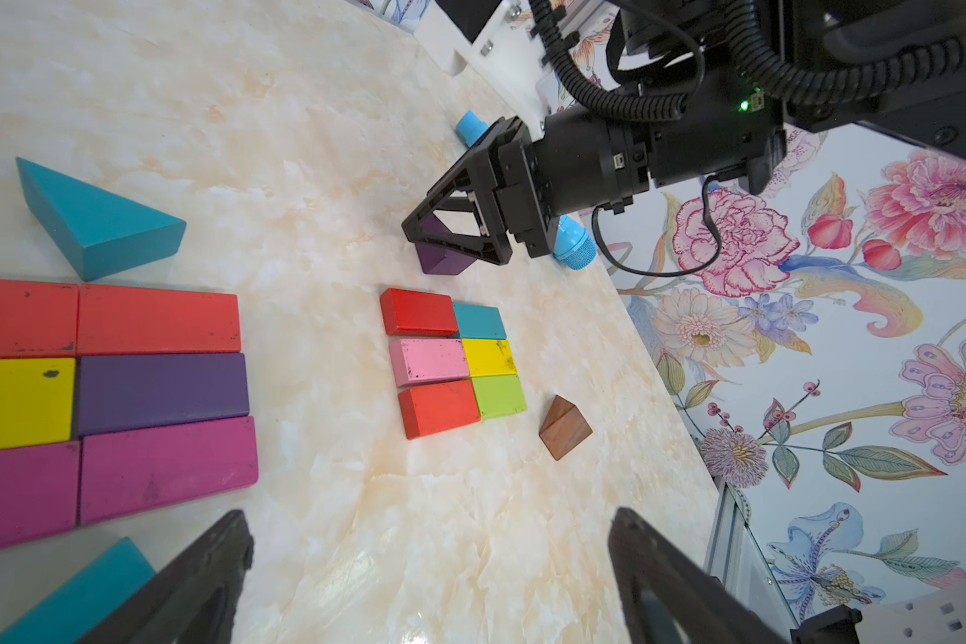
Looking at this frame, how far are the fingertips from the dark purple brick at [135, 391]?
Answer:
0.137 m
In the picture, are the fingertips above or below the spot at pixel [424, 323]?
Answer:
below
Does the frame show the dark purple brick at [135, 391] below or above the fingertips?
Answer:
above
